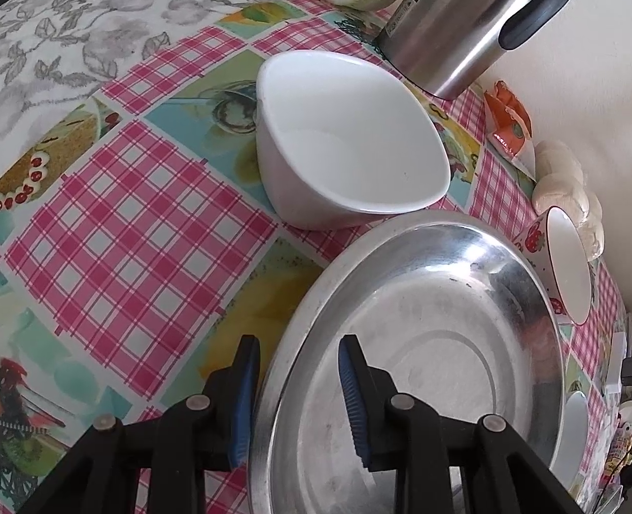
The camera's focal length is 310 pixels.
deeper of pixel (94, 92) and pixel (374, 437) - pixel (94, 92)
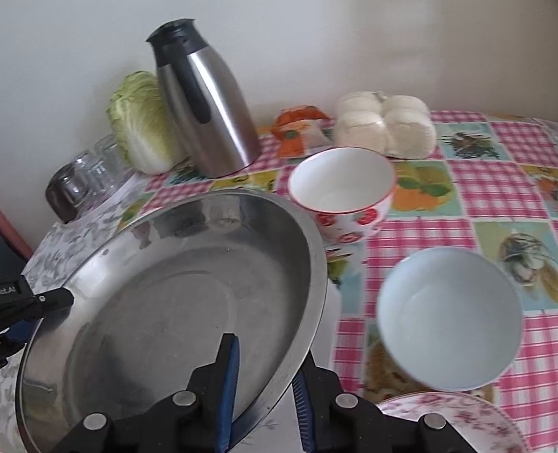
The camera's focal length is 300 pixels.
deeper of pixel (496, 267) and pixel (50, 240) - pixel (50, 240)
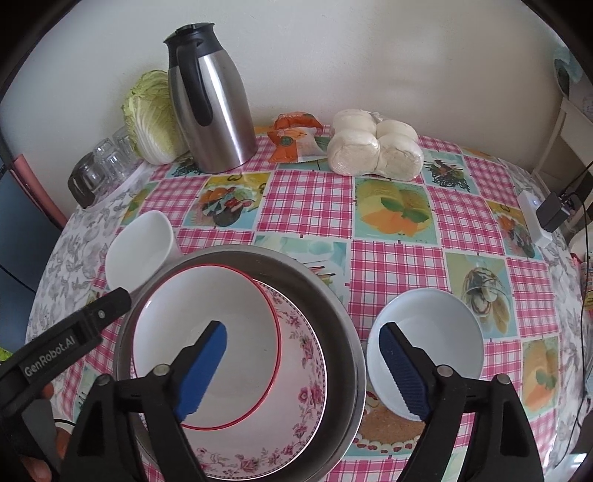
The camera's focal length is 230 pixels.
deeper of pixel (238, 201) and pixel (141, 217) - pixel (238, 201)
